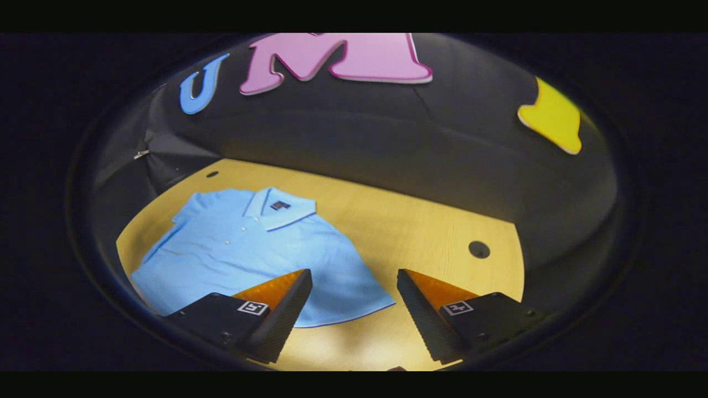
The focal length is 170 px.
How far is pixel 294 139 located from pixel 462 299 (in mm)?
451

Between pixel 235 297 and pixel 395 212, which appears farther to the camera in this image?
pixel 395 212

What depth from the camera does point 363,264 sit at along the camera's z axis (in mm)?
271

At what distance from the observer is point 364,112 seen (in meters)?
0.259

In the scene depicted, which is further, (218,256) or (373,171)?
(373,171)

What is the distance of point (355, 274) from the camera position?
0.255 m

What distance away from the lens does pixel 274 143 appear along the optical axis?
0.388 meters

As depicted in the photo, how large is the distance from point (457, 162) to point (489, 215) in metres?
0.261

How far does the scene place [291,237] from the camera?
298 millimetres

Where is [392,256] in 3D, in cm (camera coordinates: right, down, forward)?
(6.9, 9.1, 29.2)

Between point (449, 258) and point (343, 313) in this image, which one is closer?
point (343, 313)

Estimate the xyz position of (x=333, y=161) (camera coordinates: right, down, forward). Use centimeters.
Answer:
(-5.1, -14.2, 39.6)

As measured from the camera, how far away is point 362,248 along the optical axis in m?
0.299

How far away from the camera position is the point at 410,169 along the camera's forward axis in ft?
1.148

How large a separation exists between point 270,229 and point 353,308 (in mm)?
230

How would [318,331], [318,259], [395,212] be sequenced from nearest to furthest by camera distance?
[318,331]
[318,259]
[395,212]

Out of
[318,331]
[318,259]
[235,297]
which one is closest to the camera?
[235,297]

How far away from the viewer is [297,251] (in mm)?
277

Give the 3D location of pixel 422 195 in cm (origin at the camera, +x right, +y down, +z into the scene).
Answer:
(17.7, -4.8, 40.8)

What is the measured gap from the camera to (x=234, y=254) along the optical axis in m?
0.249

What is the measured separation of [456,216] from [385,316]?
0.334m

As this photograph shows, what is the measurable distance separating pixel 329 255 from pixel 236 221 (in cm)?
23.6

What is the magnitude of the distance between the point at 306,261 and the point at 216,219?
0.271 metres
